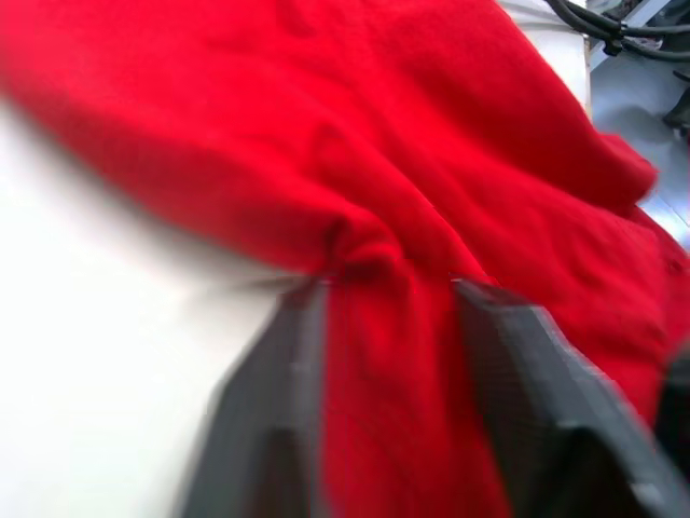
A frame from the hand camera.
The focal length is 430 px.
how much farther point (431, 108) is than point (318, 277) (millimetres): 32
estimated 3D distance, point (431, 108) to point (146, 259) (millimetres): 91
range to point (265, 205) (millimetres): 91
